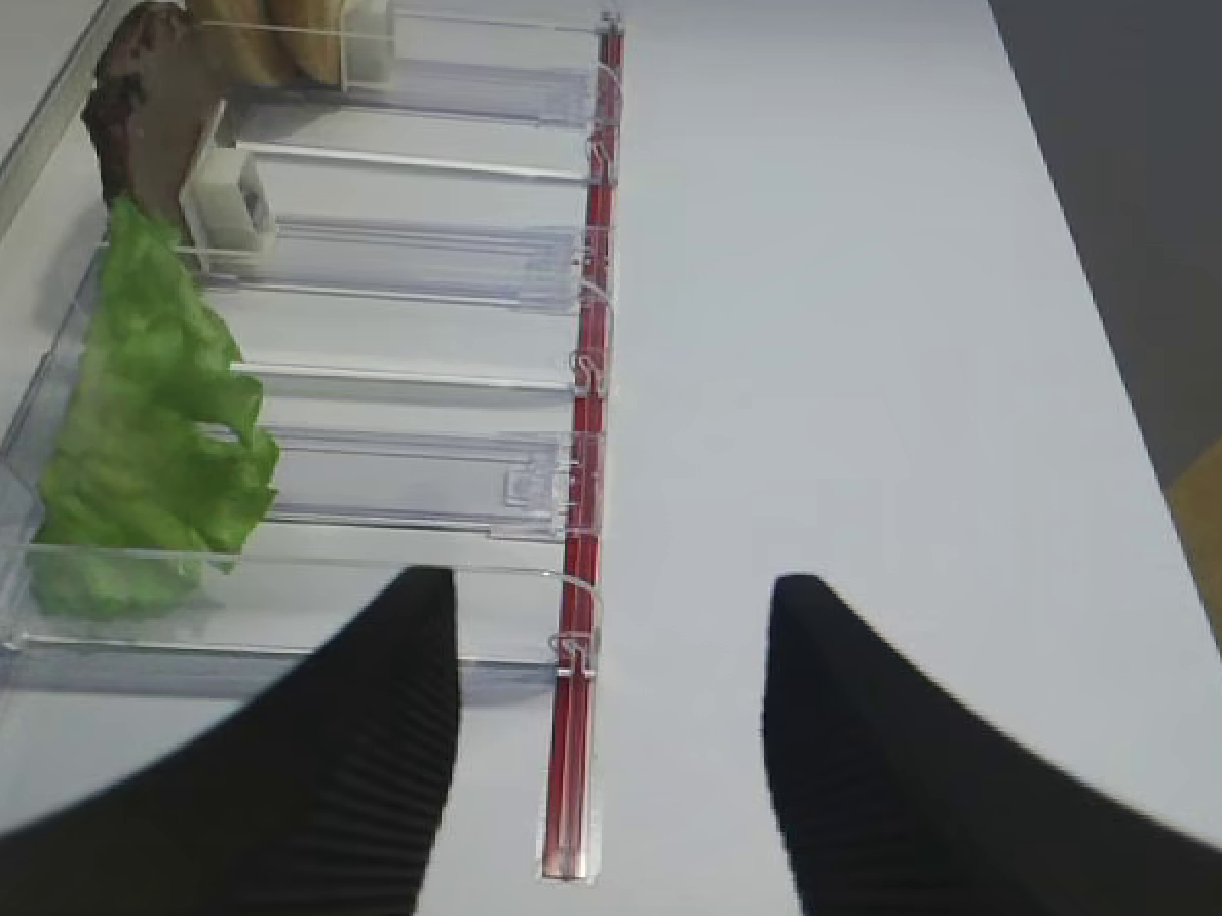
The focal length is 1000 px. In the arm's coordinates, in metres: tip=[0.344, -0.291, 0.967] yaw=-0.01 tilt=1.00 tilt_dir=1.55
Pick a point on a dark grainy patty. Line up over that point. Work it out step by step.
Dark grainy patty: at (138, 107)
Where the gripper would land: (609, 895)
Error right in the picture ≈ -0.147 m
Error up in the picture ≈ 0.206 m
Picture right, in the arm's axes = (cos(yaw), sin(yaw)) = (cos(-0.01), sin(-0.01)) = (1.000, -0.010)
Picture up, in the arm's axes = (-sin(yaw), cos(yaw)) = (0.010, 1.000)
Move = error right · picture right + error up · picture up = -0.147 · (1.000, -0.010) + 0.206 · (0.010, 1.000) = (-0.145, 0.207) m
New position = tip + move = (0.344, -0.291) + (-0.145, 0.207) = (0.199, -0.084) m
Length of the move = √((-0.145)² + 0.207²) = 0.253 m
Lined up before the move (within 0.02 m)? 0.253 ≥ 0.02, so no
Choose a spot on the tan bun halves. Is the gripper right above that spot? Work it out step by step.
Tan bun halves: at (274, 3)
Where the gripper would land: (609, 895)
Error right in the picture ≈ -0.135 m
Error up in the picture ≈ 0.312 m
Picture right, in the arm's axes = (cos(yaw), sin(yaw)) = (cos(-0.01), sin(-0.01)) = (1.000, -0.010)
Picture up, in the arm's axes = (-sin(yaw), cos(yaw)) = (0.010, 1.000)
Move = error right · picture right + error up · picture up = -0.135 · (1.000, -0.010) + 0.312 · (0.010, 1.000) = (-0.132, 0.313) m
New position = tip + move = (0.344, -0.291) + (-0.132, 0.313) = (0.212, 0.022) m
Length of the move = √((-0.132)² + 0.313²) = 0.340 m
Lined up (within 0.02 m)? 0.340 ≥ 0.02, so no
